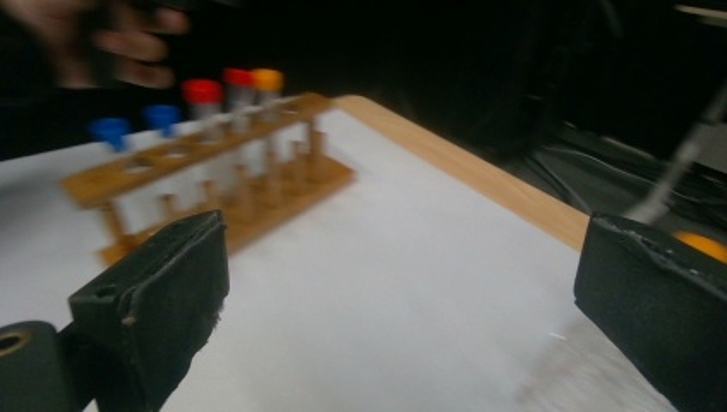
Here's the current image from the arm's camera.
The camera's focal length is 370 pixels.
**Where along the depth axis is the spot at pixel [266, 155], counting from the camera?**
about 32.1 cm

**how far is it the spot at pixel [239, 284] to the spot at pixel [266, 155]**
about 11.0 cm

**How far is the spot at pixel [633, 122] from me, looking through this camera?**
about 180.4 cm

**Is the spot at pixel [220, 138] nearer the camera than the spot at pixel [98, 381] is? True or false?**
false

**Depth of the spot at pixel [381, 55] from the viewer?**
about 155.8 cm

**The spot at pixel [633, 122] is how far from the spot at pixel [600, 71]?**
about 29.9 cm

